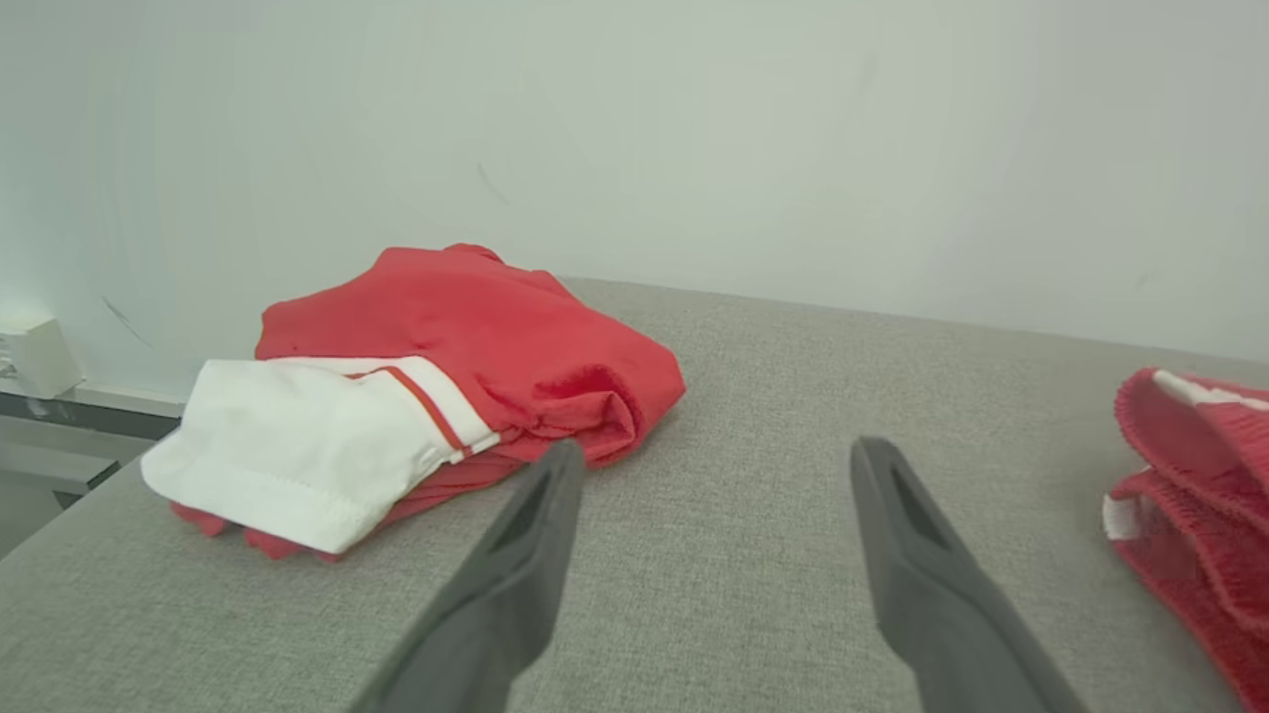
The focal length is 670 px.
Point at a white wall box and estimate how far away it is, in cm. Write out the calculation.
Location: (25, 347)
Opposite edges: (3, 308), (46, 398)
Span in the image = sqrt((46 - 3)^2 + (398 - 308)^2) = 100 px
True span: about 11.1 cm
Distance from the camera = focal length * true span / span in the image = 670 * 11.1 / 100 = 74.4 cm
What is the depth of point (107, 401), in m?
0.786
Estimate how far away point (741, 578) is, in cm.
23.2
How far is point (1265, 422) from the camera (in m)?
0.193
